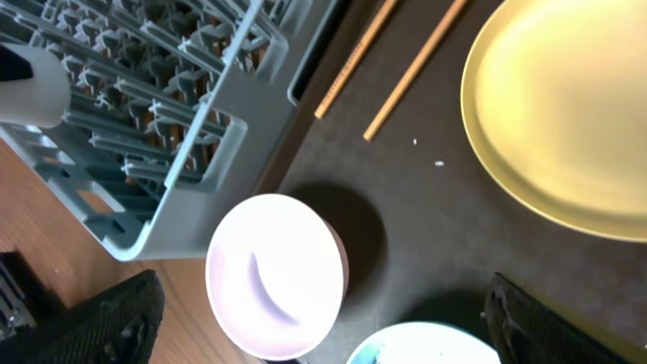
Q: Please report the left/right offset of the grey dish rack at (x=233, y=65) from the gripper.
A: That's 6.0 cm to the left.
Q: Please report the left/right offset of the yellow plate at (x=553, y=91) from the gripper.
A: That's 15.7 cm to the right.
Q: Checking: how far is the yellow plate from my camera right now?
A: I'd say 22.1 cm.
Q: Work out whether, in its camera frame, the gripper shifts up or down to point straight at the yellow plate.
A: Up in the wrist-cam view.
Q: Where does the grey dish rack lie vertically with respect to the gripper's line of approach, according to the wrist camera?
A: Roughly 5.0 cm up.
